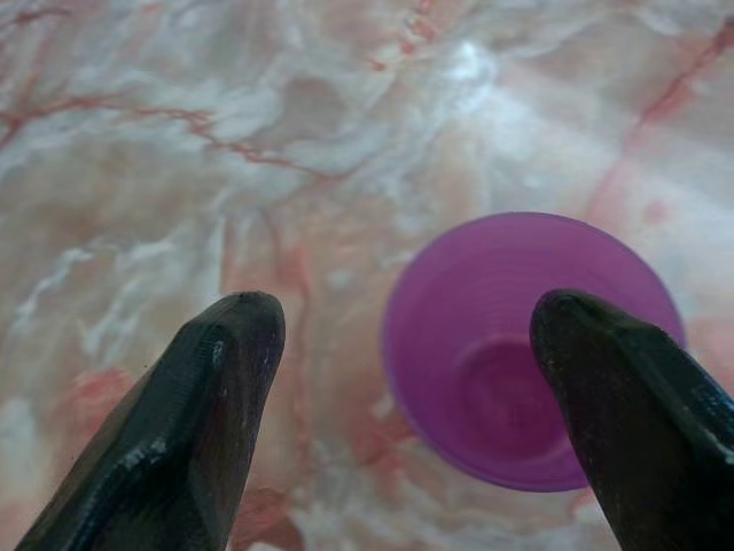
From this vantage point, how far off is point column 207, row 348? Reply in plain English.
Around 6.9 cm.

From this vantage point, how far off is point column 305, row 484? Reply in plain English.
Around 20.1 cm.

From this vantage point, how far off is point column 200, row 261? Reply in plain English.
Around 27.4 cm.

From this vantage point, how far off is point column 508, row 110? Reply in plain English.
Around 26.5 cm.

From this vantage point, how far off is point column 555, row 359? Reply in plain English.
Around 9.5 cm.

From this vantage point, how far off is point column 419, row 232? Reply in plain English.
Around 24.4 cm.

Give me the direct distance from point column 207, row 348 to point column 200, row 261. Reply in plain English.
That's roughly 22.0 cm.

